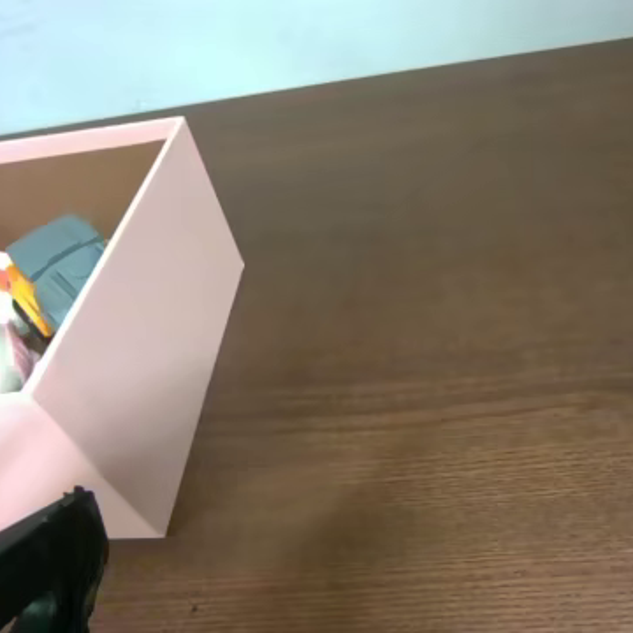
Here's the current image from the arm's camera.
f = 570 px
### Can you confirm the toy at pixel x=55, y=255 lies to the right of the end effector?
No

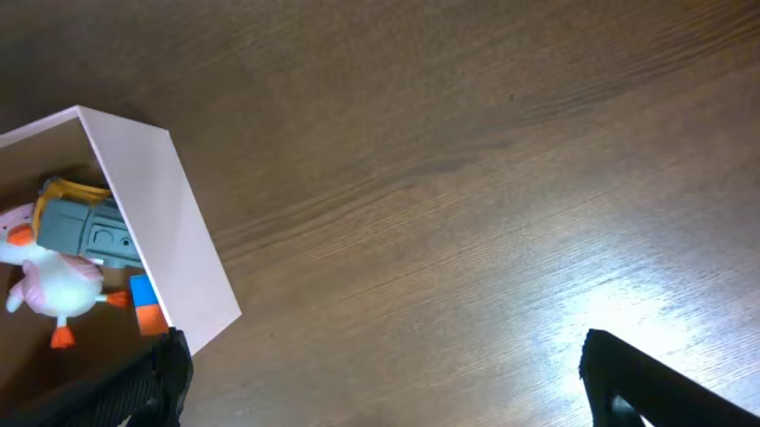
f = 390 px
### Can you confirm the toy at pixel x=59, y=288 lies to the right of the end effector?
No

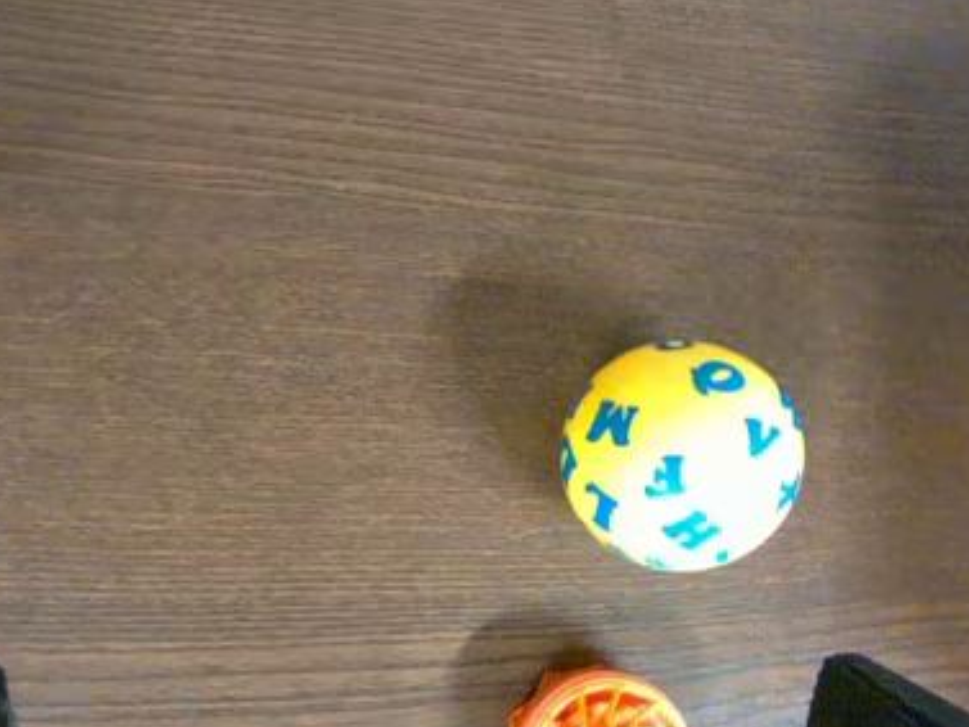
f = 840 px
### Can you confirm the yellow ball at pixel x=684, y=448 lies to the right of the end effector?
Yes

